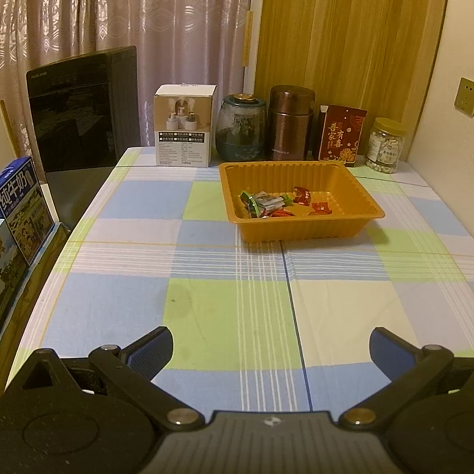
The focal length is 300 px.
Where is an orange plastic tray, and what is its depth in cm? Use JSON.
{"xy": [332, 183], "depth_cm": 66.3}
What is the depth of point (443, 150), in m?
0.71
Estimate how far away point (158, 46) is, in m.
1.22
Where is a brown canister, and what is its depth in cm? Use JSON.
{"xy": [290, 103], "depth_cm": 65.6}
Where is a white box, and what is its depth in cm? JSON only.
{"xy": [181, 107], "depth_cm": 59.8}
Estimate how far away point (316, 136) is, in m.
0.76
